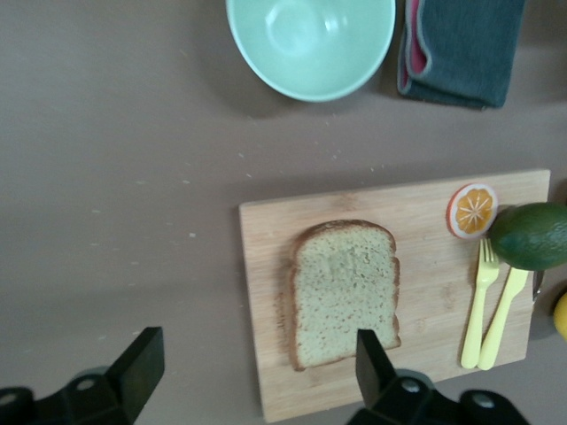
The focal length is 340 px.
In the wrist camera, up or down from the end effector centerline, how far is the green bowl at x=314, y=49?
7.1 in up
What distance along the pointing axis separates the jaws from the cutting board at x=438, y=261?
approximately 7.6 in
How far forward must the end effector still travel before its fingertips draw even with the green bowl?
approximately 5.4 in
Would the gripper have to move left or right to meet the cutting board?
right
